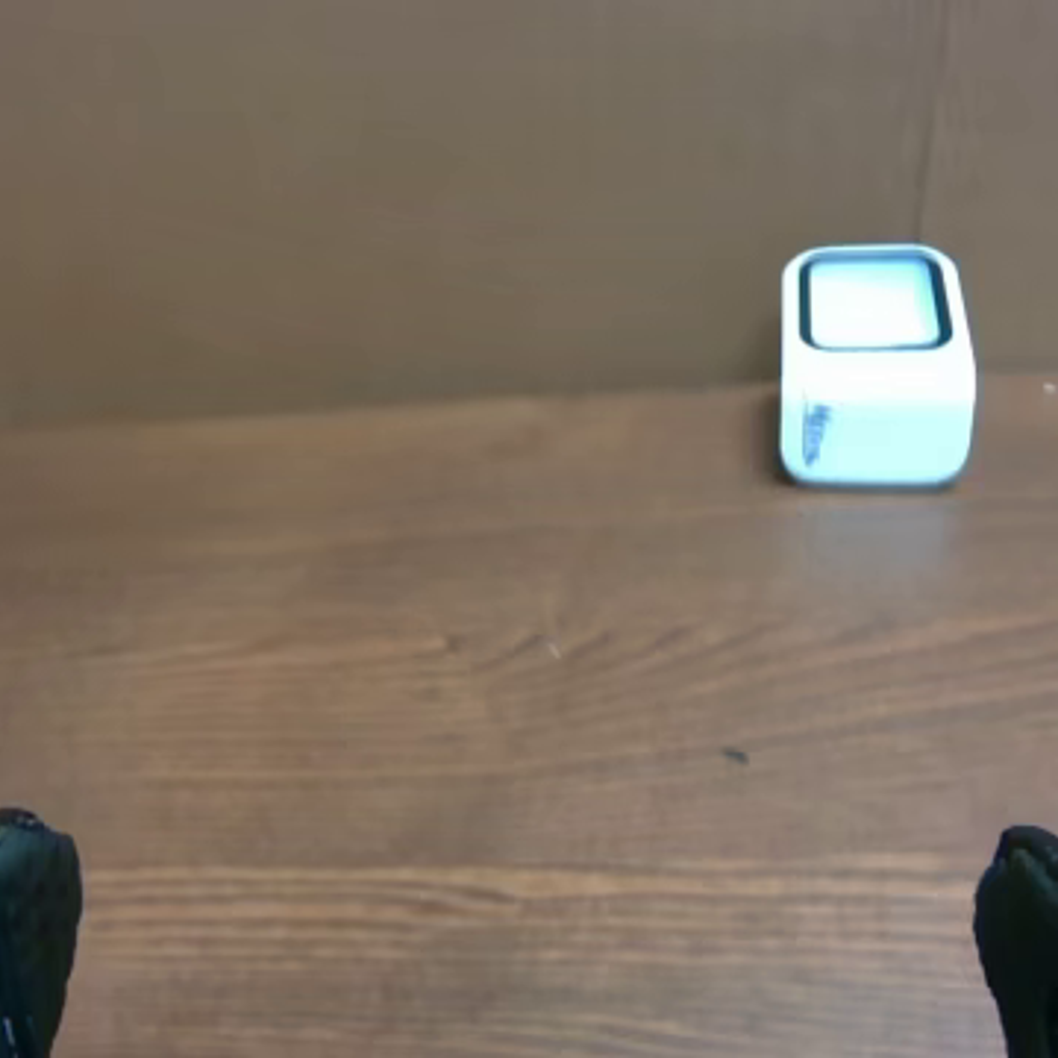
1. need width of the white barcode scanner
Measure in metres. Tell me briefly.
Around 0.089 metres, I'd say.
2. Camera distance of the white barcode scanner, in metres? Answer in a sentence.
The white barcode scanner sits about 0.474 metres away.
